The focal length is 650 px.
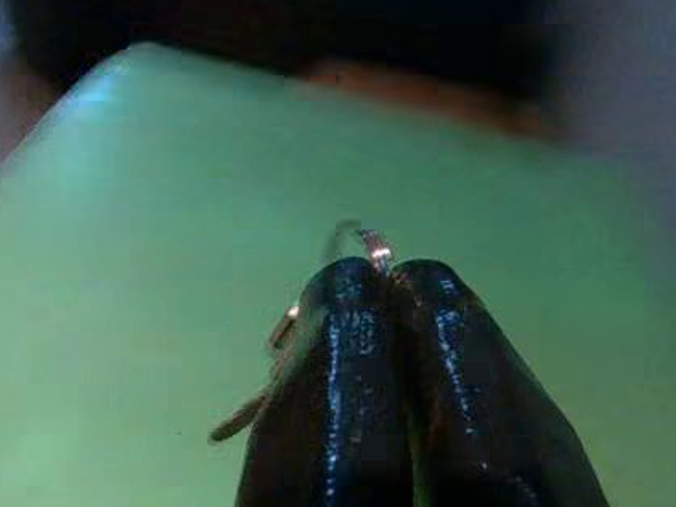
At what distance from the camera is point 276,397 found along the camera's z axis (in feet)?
0.23

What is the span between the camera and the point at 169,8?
0.83 meters

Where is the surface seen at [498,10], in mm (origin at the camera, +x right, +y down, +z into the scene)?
(211, -319, 848)

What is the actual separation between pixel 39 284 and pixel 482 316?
0.966 feet

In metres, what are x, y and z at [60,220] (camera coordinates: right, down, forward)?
(-0.155, -0.018, 0.361)

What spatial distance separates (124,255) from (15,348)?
0.257 ft

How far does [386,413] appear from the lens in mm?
65

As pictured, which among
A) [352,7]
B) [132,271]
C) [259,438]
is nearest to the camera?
[259,438]

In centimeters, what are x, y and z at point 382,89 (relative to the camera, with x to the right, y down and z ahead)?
(5.7, -20.9, 82.4)

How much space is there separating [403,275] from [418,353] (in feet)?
0.06

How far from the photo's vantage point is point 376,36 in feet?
2.70

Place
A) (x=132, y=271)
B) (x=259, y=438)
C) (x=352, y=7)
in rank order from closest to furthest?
(x=259, y=438) → (x=132, y=271) → (x=352, y=7)

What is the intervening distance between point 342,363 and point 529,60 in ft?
2.75

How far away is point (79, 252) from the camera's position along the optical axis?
343 mm

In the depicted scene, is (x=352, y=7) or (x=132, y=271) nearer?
(x=132, y=271)

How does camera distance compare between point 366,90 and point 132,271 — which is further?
point 366,90

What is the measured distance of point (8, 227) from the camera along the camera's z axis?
1.142ft

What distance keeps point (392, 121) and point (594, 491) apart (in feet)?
1.72

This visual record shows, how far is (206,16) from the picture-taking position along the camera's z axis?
834 millimetres

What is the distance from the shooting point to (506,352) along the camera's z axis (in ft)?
0.24

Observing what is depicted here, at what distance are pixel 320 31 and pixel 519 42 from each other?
9.92 inches

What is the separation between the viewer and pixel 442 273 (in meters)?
0.09
